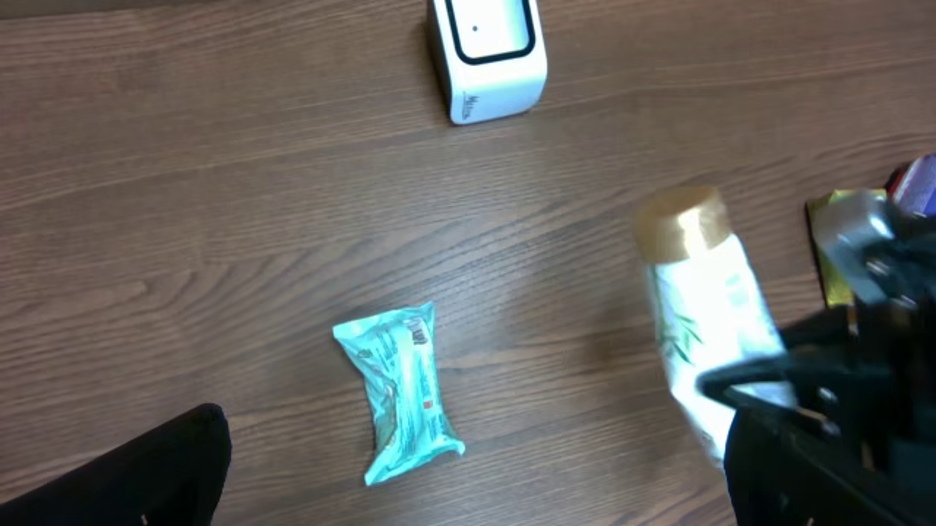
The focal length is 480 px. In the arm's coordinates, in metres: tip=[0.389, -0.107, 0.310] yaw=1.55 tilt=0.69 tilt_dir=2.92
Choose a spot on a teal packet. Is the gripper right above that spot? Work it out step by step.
Teal packet: pixel (388, 338)
Where the gripper would land: (408, 387)
Gap right in the image ≈ -0.018 m
Gap up in the image ≈ 0.038 m
Image right, in the arm's axes = (cos(yaw), sin(yaw)) = (cos(1.55), sin(1.55)) = (0.021, 1.000)
Image up, in the arm's axes = (-sin(yaw), cos(yaw)) = (-1.000, 0.021)
Move = gap right * image right + gap up * image up = -0.018 * (0.021, 1.000) + 0.038 * (-1.000, 0.021) = (-0.038, -0.017) m
Target = tip + move = (0.389, -0.107) + (-0.038, -0.017) = (0.351, -0.124) m
Distance to move = sqrt((-0.038)^2 + (-0.017)^2) = 0.042 m
Lined up (within 0.02 m)? 0.042 >= 0.02, so no
